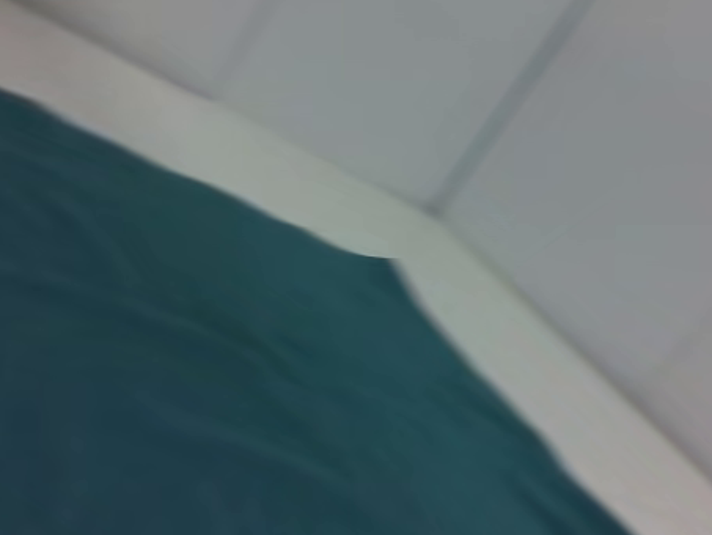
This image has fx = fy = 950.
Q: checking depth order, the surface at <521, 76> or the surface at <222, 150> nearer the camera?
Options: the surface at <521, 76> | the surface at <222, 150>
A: the surface at <222, 150>
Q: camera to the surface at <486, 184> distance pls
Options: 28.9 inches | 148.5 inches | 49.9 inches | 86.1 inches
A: 49.9 inches
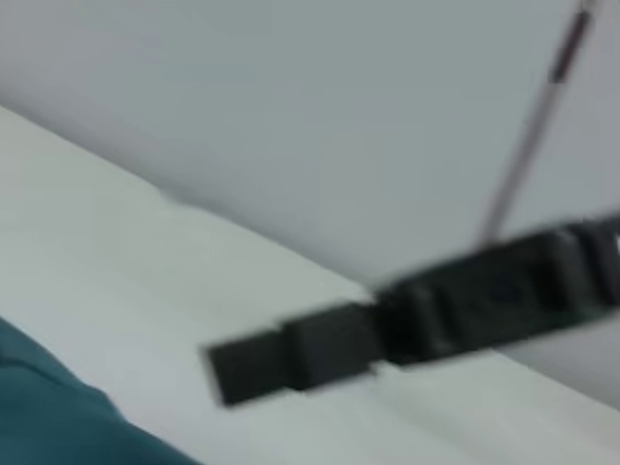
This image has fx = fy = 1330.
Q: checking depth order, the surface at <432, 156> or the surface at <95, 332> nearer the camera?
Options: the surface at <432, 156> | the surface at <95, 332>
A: the surface at <95, 332>
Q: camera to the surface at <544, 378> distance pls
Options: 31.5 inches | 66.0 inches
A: 31.5 inches
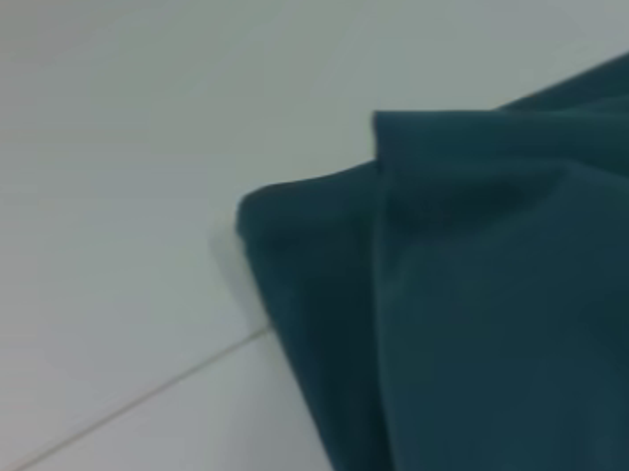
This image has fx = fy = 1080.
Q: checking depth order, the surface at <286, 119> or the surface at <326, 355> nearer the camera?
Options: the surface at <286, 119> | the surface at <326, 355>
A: the surface at <326, 355>
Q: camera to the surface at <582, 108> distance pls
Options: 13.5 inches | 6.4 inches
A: 13.5 inches
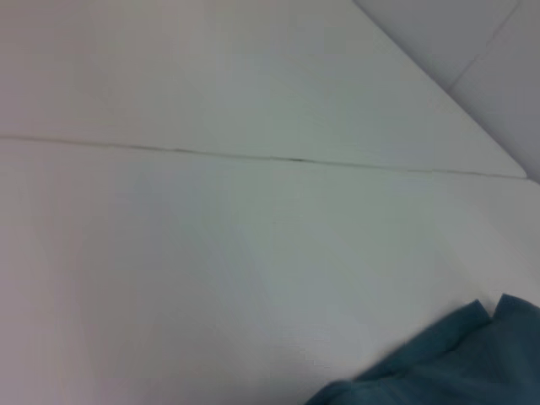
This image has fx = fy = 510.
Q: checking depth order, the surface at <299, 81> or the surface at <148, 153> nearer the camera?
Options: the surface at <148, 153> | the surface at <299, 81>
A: the surface at <148, 153>
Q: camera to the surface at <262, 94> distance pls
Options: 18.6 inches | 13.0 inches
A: 18.6 inches
